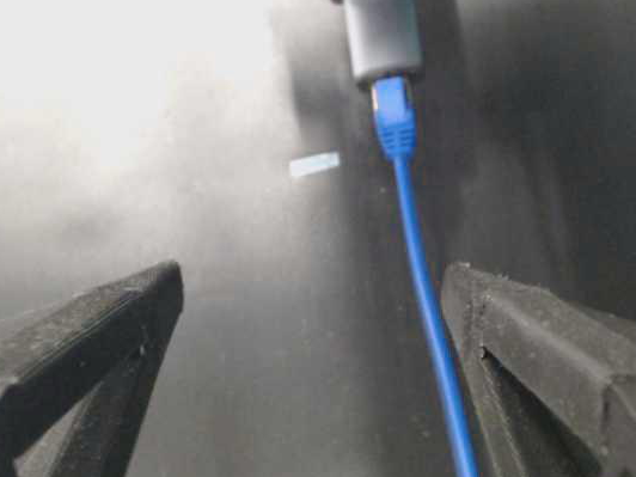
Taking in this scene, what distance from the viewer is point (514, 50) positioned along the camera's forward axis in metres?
0.283

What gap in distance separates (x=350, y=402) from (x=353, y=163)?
86 mm

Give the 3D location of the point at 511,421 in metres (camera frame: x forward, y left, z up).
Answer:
(0.127, -0.032, -0.030)

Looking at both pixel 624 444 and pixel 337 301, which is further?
pixel 337 301

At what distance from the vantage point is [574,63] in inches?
10.90

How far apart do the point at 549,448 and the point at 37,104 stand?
0.864ft

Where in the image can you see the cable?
[426, 303]

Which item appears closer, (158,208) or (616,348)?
(616,348)

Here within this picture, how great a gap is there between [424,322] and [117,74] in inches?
6.27

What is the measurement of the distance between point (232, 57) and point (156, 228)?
7.4 cm

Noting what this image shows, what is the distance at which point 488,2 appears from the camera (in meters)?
0.290

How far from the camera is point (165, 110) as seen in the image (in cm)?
30.6

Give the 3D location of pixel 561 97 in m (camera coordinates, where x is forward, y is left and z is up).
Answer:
(0.275, -0.085, 0.049)

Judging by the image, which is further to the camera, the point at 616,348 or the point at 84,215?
the point at 84,215

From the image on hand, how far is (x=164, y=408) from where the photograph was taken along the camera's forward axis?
0.273m

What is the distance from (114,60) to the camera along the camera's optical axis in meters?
0.317

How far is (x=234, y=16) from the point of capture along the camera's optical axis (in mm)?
311

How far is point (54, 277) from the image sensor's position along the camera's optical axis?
296mm
